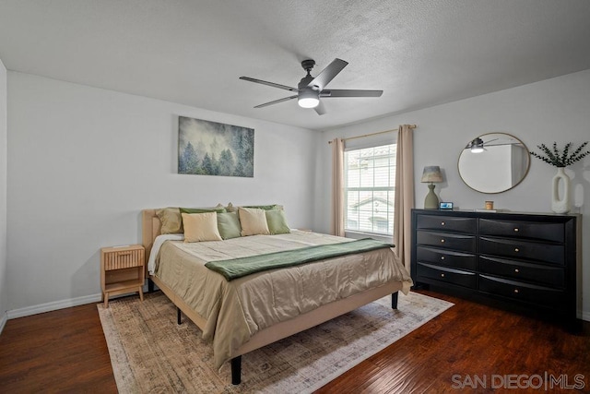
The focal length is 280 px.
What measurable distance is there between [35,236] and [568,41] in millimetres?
5392

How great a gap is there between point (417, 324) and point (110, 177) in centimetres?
386

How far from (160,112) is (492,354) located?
449 centimetres

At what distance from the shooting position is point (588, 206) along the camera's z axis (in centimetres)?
289

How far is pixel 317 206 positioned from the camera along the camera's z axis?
576 centimetres

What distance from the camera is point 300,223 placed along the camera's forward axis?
5523 mm

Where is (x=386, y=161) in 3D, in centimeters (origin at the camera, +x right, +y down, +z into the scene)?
(153, -60, 471)

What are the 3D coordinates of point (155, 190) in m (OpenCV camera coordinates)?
(-1.89, -0.09, 3.83)

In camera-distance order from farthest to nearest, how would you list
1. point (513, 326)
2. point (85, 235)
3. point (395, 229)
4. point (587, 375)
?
point (395, 229) → point (85, 235) → point (513, 326) → point (587, 375)

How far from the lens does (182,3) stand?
1888mm

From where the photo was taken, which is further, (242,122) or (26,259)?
(242,122)

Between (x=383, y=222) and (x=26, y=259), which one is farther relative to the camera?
(x=383, y=222)

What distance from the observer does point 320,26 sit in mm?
2117

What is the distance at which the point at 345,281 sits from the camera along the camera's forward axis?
262 cm

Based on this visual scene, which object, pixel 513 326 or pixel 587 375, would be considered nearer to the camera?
pixel 587 375

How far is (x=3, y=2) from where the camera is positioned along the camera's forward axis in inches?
74.0

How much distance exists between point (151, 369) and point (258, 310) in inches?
35.5

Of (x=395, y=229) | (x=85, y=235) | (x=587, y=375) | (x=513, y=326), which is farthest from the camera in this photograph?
(x=395, y=229)

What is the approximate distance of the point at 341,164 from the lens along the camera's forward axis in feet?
17.4

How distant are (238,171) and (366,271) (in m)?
2.66

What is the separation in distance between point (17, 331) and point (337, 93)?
3711mm

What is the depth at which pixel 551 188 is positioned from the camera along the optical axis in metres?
3.03

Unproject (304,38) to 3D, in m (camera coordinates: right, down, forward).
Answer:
(0.08, -1.28, 2.28)
